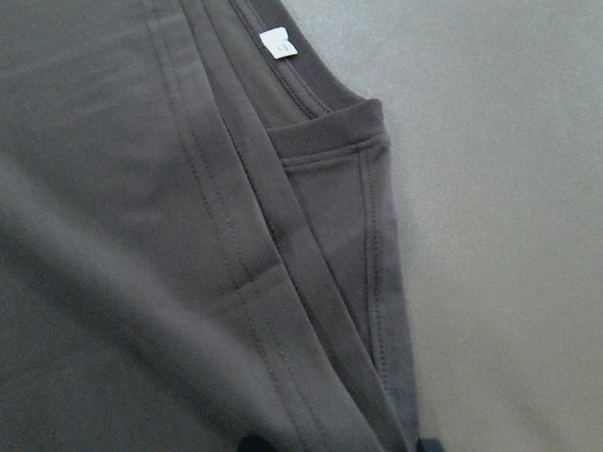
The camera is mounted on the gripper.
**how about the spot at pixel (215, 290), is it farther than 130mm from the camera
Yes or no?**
Yes.

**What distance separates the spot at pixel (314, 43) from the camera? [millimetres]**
About 220mm from the camera.

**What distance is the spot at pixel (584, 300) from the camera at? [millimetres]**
Estimated at 169mm.

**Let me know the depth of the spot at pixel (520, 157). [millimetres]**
That's 193mm.

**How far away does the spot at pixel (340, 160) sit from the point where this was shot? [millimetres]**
Depth: 194mm.

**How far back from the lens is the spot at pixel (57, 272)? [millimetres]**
The spot at pixel (57, 272) sits about 176mm away.

